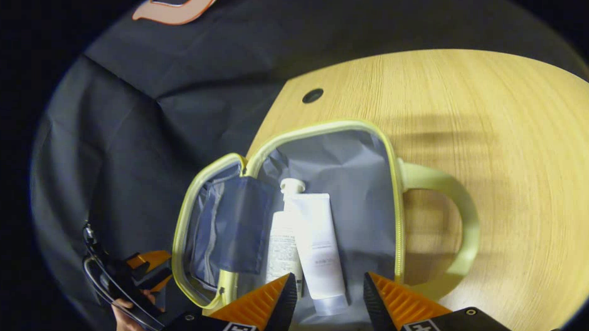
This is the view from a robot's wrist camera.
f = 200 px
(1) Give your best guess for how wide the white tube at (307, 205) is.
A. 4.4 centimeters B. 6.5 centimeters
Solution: A
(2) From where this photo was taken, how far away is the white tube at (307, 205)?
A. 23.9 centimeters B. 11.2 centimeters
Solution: A
